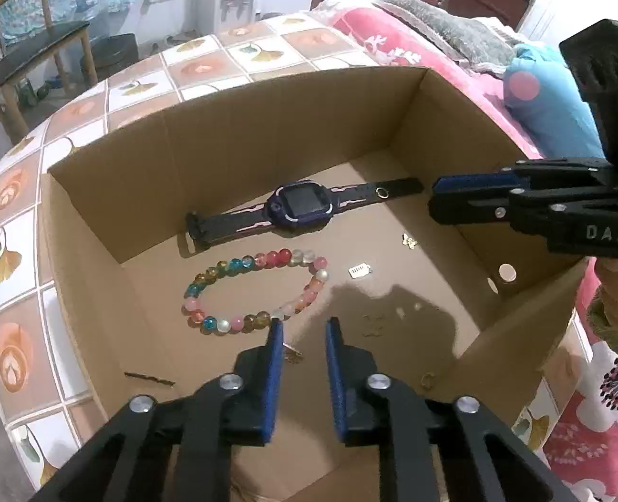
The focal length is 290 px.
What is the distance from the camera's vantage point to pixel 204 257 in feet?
0.68

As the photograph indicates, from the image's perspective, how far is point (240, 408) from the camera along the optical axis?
69 millimetres

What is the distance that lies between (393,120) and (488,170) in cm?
10.4

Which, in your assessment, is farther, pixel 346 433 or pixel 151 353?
pixel 151 353

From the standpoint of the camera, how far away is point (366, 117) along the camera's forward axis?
0.774 ft

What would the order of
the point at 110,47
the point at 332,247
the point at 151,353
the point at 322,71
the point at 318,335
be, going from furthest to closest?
the point at 110,47, the point at 332,247, the point at 318,335, the point at 322,71, the point at 151,353

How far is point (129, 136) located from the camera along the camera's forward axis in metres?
0.12

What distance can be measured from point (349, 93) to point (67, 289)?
21.4cm

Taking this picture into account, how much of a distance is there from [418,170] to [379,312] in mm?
161

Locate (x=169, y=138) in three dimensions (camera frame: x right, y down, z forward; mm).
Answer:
(-77, -63, 141)

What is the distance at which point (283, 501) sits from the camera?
0.14 metres

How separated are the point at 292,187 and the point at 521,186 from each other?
0.17 m

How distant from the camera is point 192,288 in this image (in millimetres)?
191

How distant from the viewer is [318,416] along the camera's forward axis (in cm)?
17.3

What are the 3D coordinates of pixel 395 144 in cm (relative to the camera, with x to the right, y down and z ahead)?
(9.4, -11.6, 29.4)

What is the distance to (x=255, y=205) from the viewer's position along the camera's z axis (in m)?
0.23

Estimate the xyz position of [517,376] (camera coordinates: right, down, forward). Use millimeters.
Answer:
(112, 67, 117)

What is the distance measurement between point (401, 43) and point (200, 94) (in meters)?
0.37

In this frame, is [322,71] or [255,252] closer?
[322,71]

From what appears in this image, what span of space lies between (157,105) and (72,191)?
22.3 centimetres

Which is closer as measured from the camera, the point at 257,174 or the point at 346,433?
the point at 346,433

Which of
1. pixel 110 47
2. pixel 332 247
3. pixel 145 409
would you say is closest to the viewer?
pixel 145 409

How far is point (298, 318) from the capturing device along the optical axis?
202 mm
